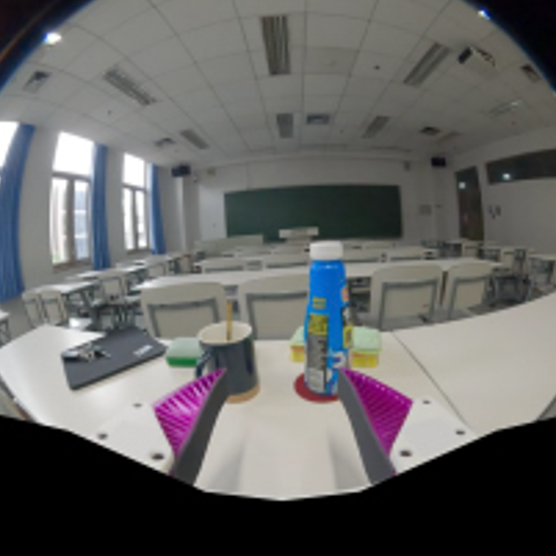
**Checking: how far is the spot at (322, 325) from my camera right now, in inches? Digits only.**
11.5

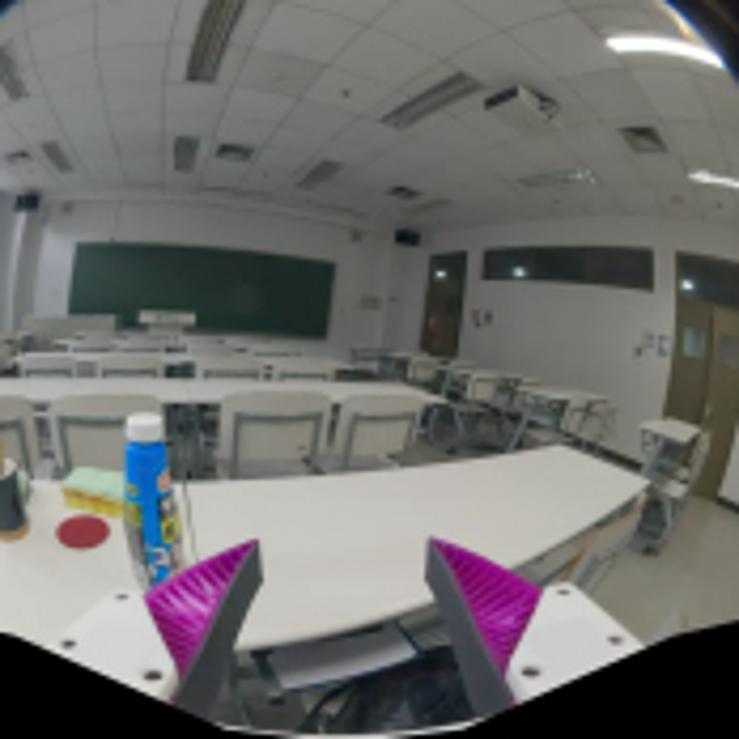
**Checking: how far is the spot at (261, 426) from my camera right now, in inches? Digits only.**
53.9

